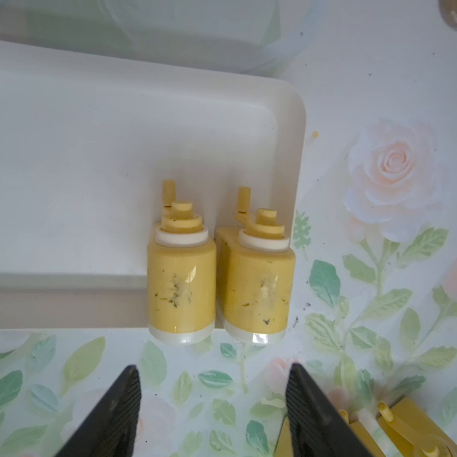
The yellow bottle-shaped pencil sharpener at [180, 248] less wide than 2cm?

no

